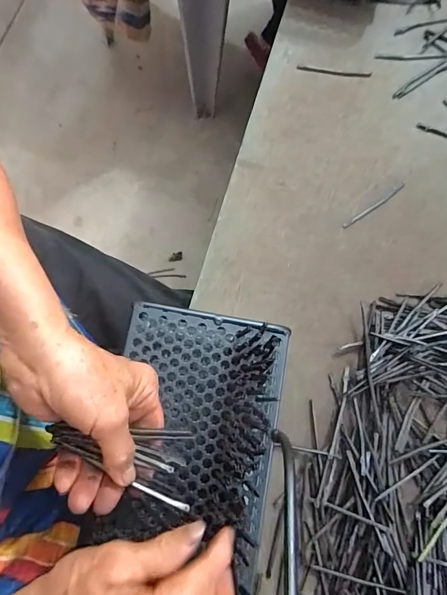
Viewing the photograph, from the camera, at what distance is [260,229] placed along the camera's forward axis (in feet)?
1.488

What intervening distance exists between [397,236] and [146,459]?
377 millimetres

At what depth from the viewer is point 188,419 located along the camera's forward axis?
331 millimetres

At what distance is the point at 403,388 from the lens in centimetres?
41.7

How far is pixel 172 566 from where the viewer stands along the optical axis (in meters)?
0.227

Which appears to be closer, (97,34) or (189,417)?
(189,417)

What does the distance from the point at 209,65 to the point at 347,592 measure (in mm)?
1236

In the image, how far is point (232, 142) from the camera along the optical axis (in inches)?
43.02

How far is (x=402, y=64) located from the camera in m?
0.516

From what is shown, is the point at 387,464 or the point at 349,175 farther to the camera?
the point at 349,175

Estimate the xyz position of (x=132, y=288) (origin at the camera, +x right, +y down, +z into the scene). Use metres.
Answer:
(-0.103, -0.011, 0.440)

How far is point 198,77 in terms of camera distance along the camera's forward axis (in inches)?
46.64

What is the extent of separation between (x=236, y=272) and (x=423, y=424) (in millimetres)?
260

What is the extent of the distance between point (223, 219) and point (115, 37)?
1033 millimetres

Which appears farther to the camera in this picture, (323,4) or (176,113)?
(176,113)

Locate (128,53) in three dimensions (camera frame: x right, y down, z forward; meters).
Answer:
(-0.293, -0.751, 1.196)

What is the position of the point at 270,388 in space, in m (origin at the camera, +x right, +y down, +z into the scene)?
(0.042, 0.081, 0.346)

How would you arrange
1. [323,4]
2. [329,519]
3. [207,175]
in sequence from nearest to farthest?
[329,519], [323,4], [207,175]

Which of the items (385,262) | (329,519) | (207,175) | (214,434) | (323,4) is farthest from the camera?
(207,175)

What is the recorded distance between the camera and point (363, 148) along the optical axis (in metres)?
0.490

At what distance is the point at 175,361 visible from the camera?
34.0 cm

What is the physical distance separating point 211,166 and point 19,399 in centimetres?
95.2

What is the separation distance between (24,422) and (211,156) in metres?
0.924
